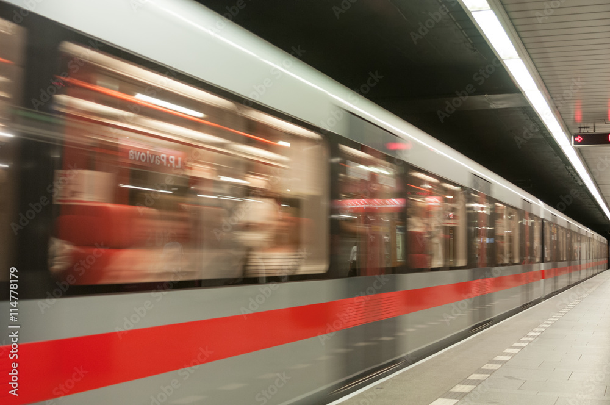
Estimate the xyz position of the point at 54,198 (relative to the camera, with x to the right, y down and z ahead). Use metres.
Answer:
(-1.22, -0.02, 2.86)

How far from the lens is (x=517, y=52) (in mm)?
8898

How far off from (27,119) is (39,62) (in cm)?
30

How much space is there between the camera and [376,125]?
6.52 metres

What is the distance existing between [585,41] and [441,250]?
445 centimetres

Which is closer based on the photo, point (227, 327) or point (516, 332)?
point (227, 327)

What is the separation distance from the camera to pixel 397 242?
275 inches

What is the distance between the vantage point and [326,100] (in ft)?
18.0

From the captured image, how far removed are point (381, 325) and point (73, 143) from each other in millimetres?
4350

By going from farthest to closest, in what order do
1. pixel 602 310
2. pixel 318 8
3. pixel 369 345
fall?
pixel 602 310
pixel 318 8
pixel 369 345

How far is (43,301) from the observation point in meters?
2.78

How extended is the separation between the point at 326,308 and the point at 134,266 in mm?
2361

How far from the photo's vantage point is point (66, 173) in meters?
2.93

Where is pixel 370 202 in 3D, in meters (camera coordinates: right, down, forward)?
(0.70, 0.00, 6.31)

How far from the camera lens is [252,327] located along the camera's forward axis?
4.26 metres

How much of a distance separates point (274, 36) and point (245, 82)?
822cm

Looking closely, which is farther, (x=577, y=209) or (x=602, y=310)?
(x=577, y=209)

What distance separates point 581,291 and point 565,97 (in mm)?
14403

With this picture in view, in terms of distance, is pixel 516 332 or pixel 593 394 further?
pixel 516 332

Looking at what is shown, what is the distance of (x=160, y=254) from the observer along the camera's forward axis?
3504mm

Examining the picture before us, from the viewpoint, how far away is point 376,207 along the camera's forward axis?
6441 millimetres

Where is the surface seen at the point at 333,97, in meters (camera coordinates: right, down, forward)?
(0.28, -1.01, 5.65)

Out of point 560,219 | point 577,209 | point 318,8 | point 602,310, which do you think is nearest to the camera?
point 318,8
